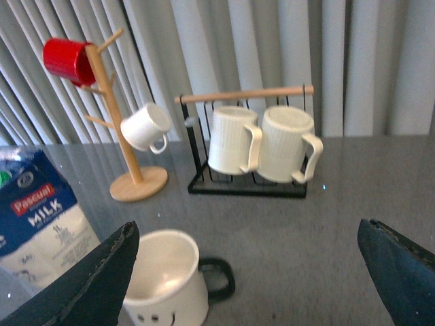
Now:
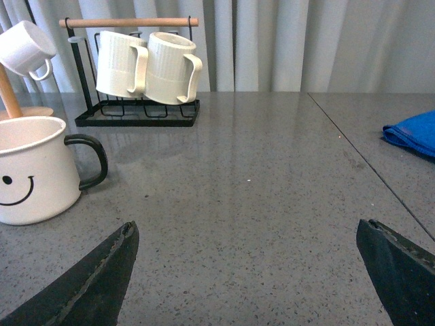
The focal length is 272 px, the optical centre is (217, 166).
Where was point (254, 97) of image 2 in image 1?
[370, 146]
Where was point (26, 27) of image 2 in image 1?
[148, 111]
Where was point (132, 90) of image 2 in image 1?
[245, 169]
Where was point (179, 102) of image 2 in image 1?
[294, 180]
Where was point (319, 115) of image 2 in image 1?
out of view
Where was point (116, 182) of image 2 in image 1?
[239, 288]
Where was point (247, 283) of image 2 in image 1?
out of view
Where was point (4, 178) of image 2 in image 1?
[152, 316]
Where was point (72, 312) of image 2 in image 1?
on the gripper
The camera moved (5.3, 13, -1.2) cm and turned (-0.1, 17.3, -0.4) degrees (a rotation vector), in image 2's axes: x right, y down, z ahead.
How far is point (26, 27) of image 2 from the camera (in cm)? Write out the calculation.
Match in image 1: (148, 111)
Lens distortion: small
Without the rotation = (148, 111) rotated by (0.1, -17.3, 0.4) degrees = (51, 102)
Parallax in y = 102 - 27 = 75 px
Pixels from centre = 102 - 166 = -64 px
Depth = (focal length * move down - pixels from centre * move ahead) / parallax = (272 * 13 - (-64) * (-1.2)) / 75 = (3536 - 76.8) / 75 = 3459.2 / 75 = 46.1 cm
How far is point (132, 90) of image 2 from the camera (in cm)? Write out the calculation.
Match in image 1: (245, 169)
Lens distortion: small
Without the rotation = (245, 169) rotated by (0.1, -17.3, 0.4) degrees = (162, 168)
Parallax in y = 168 - 90 = 78 px
Pixels from centre = 168 - 166 = 2 px
Depth = (focal length * move down - pixels from centre * move ahead) / parallax = (272 * 13 - 2 * (-1.2)) / 78 = (3536 - (-2.4)) / 78 = 3538.4 / 78 = 45.4 cm
